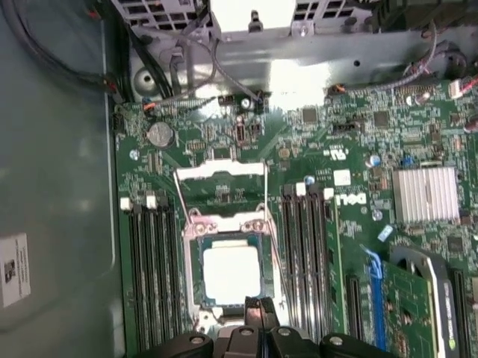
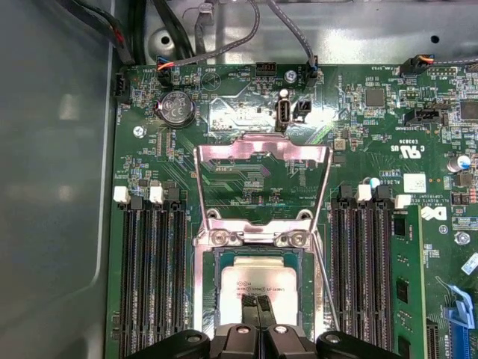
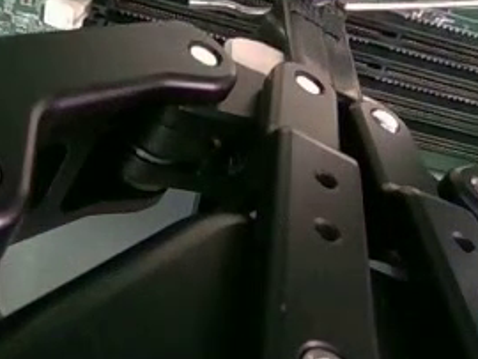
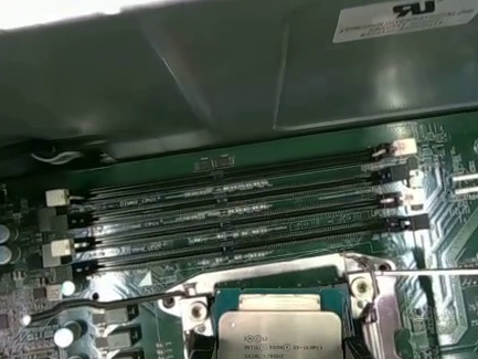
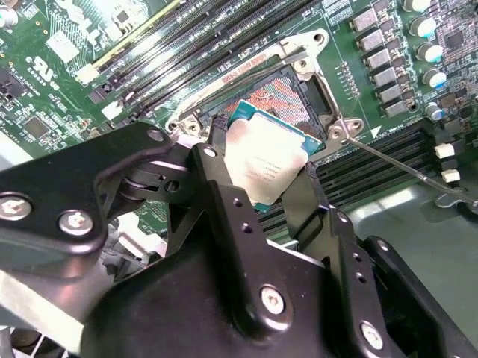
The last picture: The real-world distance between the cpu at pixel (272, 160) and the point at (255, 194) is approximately 2 cm.
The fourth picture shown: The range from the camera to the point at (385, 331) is 18 cm.
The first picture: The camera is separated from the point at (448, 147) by 24 cm.
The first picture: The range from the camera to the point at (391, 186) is 24 cm.
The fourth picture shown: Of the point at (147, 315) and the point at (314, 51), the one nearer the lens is the point at (314, 51).
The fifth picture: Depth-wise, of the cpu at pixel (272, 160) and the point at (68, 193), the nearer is the point at (68, 193).
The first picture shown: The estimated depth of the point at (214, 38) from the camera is 26 cm.
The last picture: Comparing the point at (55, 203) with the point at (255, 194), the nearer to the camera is the point at (55, 203).
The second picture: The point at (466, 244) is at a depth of 17 cm.
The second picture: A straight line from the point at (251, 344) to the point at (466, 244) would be 15 cm long.
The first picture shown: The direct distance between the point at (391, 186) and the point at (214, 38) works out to 20 cm.
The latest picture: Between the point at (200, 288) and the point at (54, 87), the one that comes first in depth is the point at (200, 288).
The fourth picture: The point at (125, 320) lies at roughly 18 cm from the camera.
